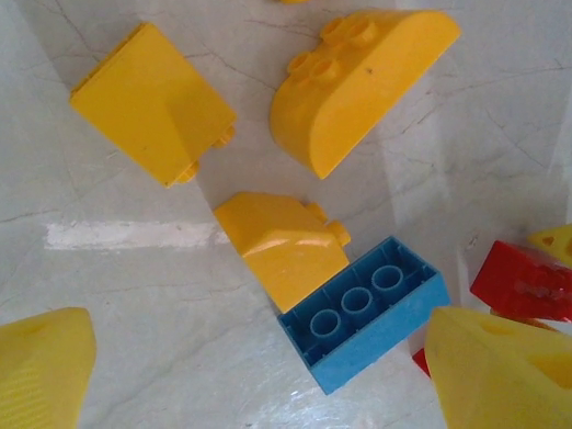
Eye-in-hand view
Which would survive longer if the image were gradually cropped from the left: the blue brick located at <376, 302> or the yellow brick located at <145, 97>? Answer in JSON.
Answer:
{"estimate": "the blue brick"}
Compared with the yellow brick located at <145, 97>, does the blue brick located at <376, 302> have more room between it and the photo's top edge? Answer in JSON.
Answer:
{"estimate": "yes"}
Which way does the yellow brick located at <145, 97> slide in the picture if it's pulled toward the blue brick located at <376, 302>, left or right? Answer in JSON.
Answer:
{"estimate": "right"}
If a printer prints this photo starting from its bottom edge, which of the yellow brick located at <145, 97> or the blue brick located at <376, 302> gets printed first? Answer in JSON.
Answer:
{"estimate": "the blue brick"}
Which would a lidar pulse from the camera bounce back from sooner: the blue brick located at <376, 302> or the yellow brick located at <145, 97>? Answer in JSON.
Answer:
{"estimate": "the yellow brick"}
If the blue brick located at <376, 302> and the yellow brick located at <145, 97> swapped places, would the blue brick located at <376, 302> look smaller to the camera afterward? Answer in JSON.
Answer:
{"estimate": "no"}
